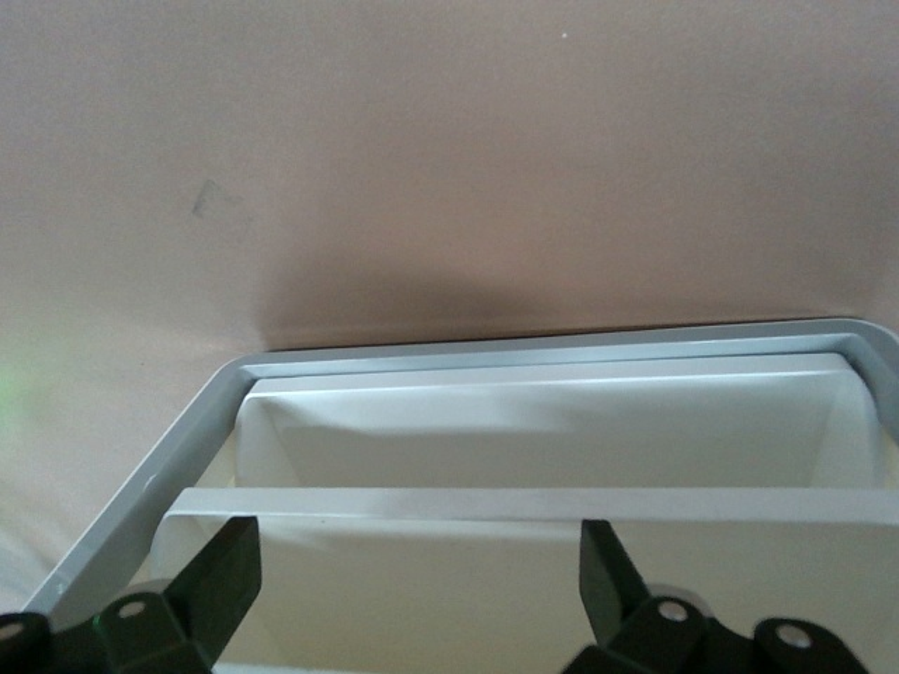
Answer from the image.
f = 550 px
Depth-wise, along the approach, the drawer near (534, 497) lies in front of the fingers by 12 millimetres.
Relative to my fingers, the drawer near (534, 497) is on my right.
